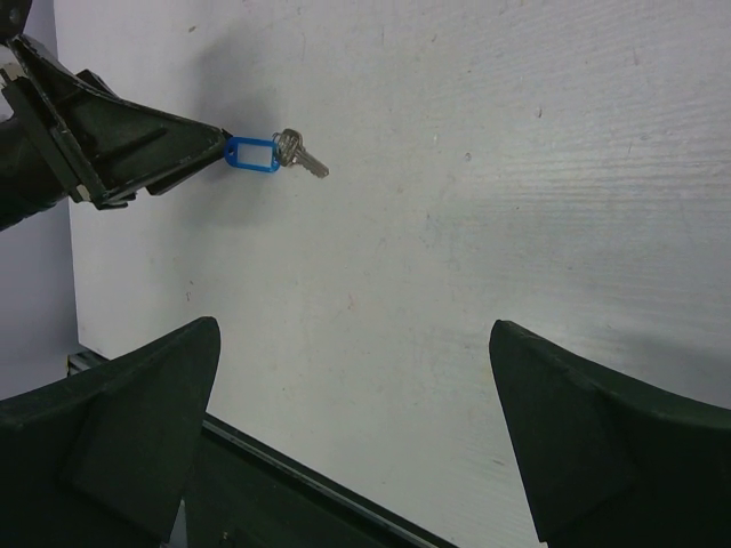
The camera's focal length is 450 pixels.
Someone who gets it right says the silver key near (290, 153) is on which side of the gripper in the camera view, right or left?
Left.
Taking the blue tag near (265, 168) as zero, is the gripper's sideways error toward the camera's left or right?
Right.
Suppose the silver key near (290, 153) is slid to the left in the camera's view while the gripper stays still. Relative to the gripper, is the silver key near (290, 153) moving toward it or away from it?
Away from it.
